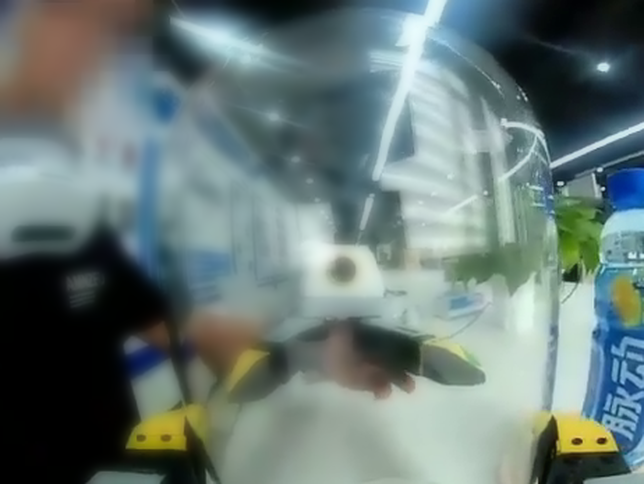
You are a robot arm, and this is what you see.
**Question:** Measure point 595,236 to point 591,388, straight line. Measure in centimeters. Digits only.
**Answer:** 43

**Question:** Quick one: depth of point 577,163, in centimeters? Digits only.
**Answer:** 335

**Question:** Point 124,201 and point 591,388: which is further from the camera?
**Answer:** point 124,201

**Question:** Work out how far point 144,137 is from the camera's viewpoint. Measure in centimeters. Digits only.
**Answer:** 171

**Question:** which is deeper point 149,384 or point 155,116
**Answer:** point 155,116

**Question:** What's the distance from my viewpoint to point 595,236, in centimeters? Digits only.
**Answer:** 37

